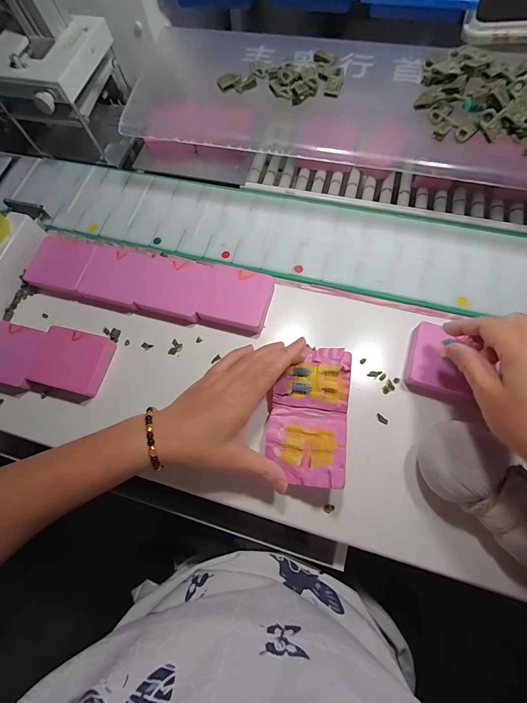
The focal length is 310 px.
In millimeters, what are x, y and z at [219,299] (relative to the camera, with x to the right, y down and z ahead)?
(-51, -61, 363)

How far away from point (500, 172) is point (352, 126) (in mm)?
201

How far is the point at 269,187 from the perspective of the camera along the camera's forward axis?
0.44m

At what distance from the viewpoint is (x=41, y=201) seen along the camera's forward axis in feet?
1.44

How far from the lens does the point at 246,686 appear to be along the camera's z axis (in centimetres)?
18.2

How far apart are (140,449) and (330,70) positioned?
436 mm

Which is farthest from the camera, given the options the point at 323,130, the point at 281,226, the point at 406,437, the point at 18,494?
the point at 323,130

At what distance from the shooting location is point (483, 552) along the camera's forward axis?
0.28 meters

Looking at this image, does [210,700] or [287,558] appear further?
[287,558]

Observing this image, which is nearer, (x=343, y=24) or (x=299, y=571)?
(x=299, y=571)

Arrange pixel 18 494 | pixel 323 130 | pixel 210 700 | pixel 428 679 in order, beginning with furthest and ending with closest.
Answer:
pixel 428 679 → pixel 323 130 → pixel 18 494 → pixel 210 700

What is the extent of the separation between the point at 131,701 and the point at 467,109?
538 mm

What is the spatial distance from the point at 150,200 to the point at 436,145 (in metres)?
0.39

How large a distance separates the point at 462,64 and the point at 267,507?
1.561ft

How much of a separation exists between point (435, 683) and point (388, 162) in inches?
59.78

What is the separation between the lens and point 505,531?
0.25 metres

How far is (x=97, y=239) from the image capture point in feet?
1.39

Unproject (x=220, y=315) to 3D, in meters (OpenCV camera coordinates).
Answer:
(-0.050, -0.042, 0.363)

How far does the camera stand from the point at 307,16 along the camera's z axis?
1.802 ft

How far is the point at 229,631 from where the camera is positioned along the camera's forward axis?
0.699ft

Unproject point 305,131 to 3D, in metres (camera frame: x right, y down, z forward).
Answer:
(0.062, -0.326, 0.461)

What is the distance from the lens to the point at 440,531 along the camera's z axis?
0.944ft

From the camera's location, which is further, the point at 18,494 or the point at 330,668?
the point at 18,494
